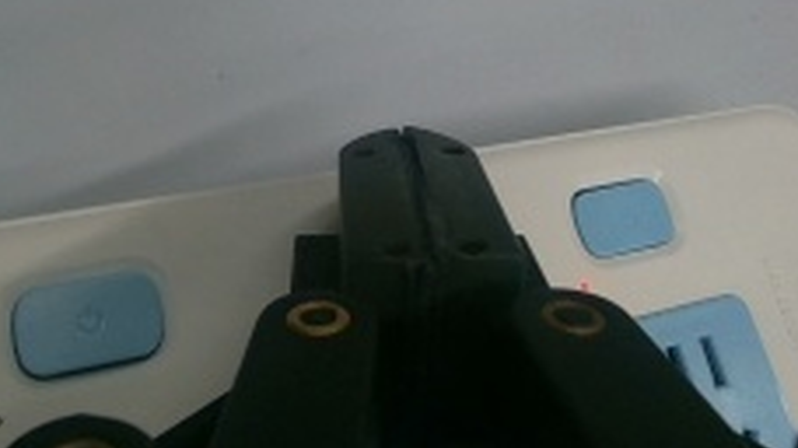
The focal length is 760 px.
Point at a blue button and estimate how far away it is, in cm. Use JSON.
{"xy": [624, 225], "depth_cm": 12.2}
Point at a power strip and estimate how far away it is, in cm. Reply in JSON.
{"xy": [670, 211], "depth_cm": 12.6}
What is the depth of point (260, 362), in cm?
6.6
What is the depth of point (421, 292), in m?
0.076
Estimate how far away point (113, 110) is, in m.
0.140
